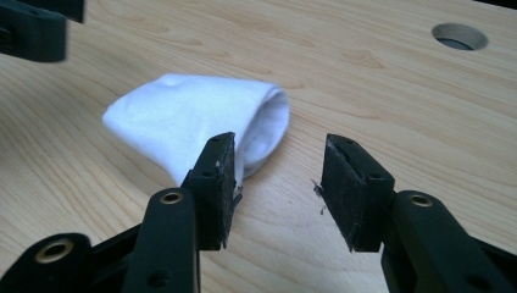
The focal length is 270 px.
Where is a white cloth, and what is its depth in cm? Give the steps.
Pixel: (185, 108)
Endpoints: (107, 127), (284, 131)
Size in pixels = sqrt((284 - 107)^2 + (131 - 127)^2) = 177 px
Actual size ≈ 10.8 cm
Distance from the camera = focal length * actual size / size in pixels = 270 * 10.8 / 177 = 16.5 cm
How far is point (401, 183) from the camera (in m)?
0.165
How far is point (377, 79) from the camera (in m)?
0.225
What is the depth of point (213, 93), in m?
0.161
